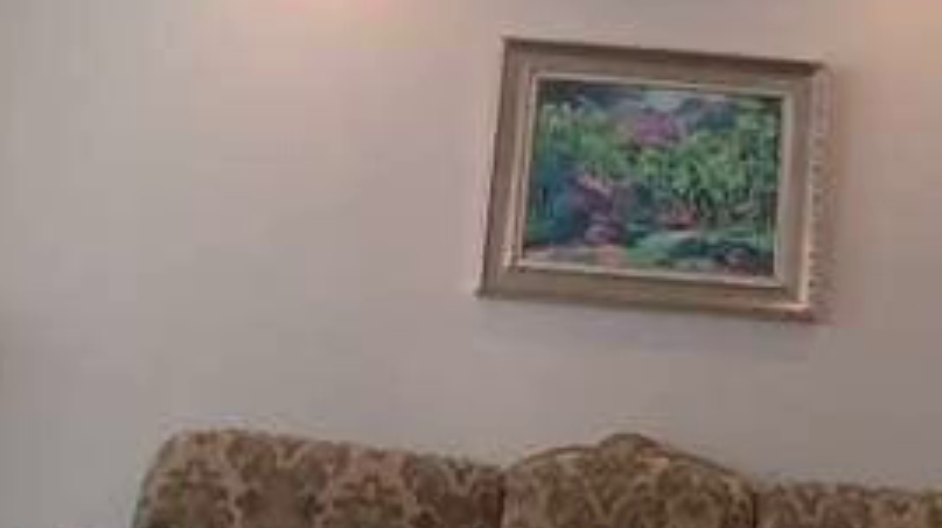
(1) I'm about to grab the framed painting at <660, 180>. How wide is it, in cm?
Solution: 79.1
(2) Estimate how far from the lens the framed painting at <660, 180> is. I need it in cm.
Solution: 330.8
